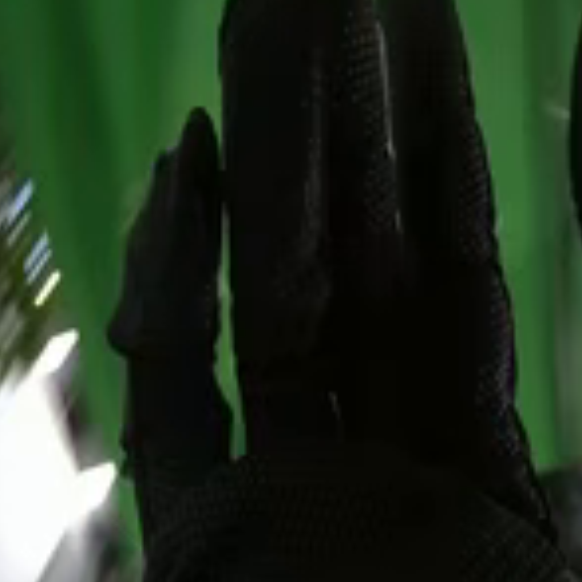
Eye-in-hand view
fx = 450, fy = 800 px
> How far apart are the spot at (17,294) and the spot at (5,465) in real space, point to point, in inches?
31.3 inches
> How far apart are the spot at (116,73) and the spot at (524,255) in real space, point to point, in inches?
45.8 inches
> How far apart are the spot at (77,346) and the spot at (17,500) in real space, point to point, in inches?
81.7 inches
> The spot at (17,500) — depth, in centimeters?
300.0 centimeters
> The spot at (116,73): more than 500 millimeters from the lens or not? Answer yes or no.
yes
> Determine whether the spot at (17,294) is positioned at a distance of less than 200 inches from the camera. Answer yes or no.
yes
